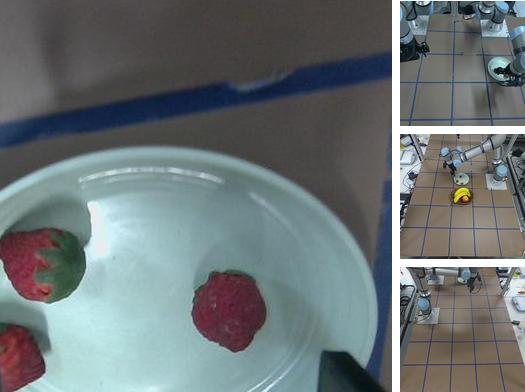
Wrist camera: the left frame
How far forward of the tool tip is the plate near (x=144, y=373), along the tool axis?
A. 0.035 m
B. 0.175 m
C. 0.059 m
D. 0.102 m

D

